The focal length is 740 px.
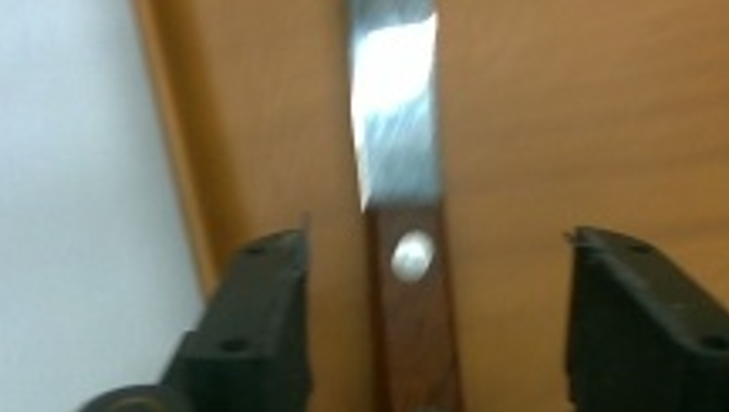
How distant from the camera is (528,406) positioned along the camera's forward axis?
0.13m

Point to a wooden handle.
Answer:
(420, 390)

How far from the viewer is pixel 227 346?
73mm

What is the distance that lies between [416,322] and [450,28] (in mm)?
56

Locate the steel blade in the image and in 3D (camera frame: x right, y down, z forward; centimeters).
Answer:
[399,86], at (0.6, -2.1, 13.1)

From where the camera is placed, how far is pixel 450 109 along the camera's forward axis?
0.14 metres

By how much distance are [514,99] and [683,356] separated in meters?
0.08

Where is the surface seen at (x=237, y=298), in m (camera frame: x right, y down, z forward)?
(-0.014, 0.010, 0.082)

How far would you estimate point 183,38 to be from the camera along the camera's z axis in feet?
0.43

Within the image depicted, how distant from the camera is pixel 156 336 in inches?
4.91

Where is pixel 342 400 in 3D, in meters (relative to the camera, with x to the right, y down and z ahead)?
(-0.004, 0.033, 0.123)

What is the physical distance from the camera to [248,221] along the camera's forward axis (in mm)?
127

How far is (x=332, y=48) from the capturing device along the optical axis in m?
0.14

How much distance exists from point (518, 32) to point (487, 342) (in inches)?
2.32

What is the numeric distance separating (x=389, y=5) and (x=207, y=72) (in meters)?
0.04

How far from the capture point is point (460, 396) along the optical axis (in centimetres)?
11.8
